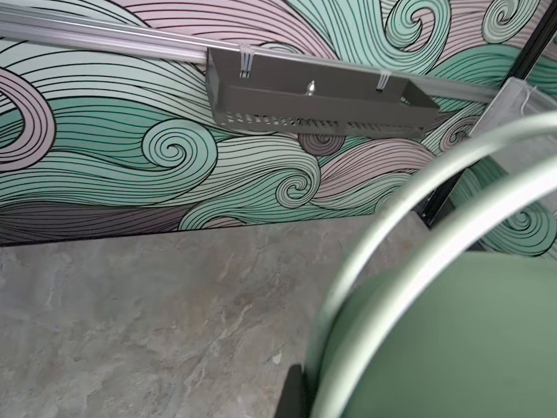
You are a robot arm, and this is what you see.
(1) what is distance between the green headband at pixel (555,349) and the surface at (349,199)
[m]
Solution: They're about 0.857 m apart.
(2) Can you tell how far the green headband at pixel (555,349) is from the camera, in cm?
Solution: It's 5.6 cm away.
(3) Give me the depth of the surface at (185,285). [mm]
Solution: Roughly 667 mm from the viewpoint.
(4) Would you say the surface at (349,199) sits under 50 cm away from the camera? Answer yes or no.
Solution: no
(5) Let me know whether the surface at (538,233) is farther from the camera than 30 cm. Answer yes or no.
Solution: yes
